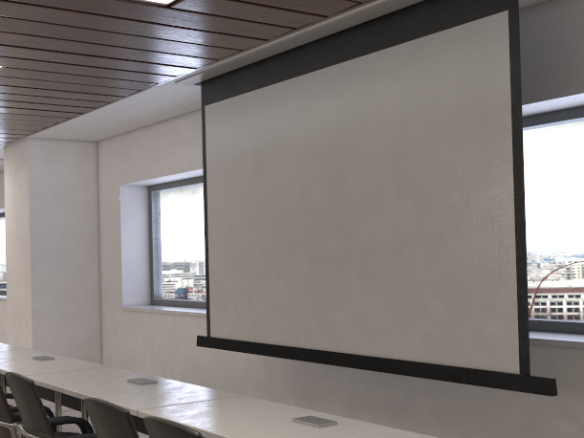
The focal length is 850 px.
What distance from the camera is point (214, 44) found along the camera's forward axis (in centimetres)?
403

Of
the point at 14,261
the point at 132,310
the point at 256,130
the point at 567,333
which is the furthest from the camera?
the point at 14,261

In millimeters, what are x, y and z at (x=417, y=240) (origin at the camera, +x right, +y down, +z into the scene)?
(746, 129, 5092)

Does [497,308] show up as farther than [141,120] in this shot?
No

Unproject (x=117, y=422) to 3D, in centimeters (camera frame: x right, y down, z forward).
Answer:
(-63, 74, 304)

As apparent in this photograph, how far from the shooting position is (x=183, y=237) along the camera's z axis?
31.1 feet

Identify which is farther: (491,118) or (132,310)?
(132,310)

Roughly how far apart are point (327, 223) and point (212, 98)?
71.5 inches

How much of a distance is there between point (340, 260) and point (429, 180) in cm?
95

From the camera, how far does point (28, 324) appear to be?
9852 millimetres

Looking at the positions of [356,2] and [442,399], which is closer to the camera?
[356,2]

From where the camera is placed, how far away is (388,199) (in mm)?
5293

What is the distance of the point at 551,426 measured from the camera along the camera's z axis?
16.6ft

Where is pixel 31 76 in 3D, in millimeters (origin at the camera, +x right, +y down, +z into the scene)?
(-1422, -773, 4586)

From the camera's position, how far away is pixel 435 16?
4.99 m

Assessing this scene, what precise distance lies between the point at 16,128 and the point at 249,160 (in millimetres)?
1772

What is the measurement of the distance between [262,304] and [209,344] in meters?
0.84

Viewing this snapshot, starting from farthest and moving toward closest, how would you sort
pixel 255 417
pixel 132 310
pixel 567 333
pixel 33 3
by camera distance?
pixel 132 310 → pixel 567 333 → pixel 255 417 → pixel 33 3

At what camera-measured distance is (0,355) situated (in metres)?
6.11

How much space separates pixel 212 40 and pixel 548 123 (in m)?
2.60

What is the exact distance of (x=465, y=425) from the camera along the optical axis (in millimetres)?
5613

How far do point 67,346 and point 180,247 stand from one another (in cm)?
191

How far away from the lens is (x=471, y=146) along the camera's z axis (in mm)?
4760
